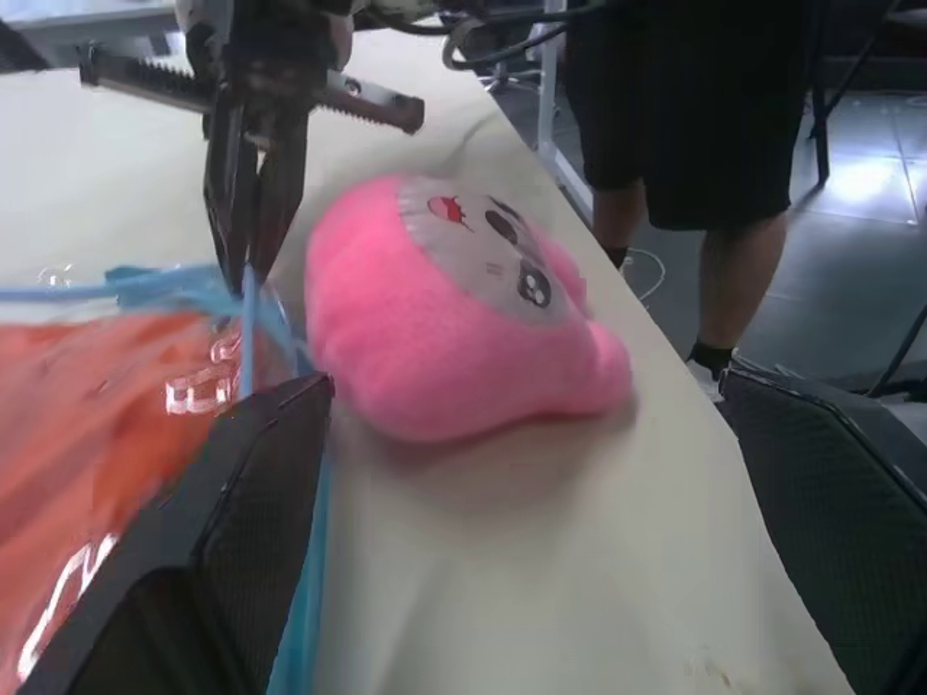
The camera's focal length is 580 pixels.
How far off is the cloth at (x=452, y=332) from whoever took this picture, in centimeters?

It's 14.4 centimeters away.

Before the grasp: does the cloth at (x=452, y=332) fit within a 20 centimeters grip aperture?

Yep.

